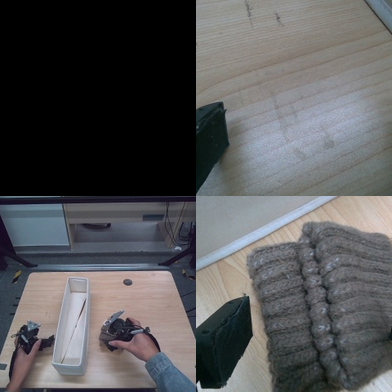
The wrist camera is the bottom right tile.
In this picture, how far from the camera is the point at column 212, row 296, in m? 0.168 metres.
Measure the point at column 287, row 207 to the point at column 251, row 355, straight line. Use m. 0.138 metres.
I want to know how far the point at column 243, row 291 is from the point at column 233, row 261. Use m. 0.032 metres.
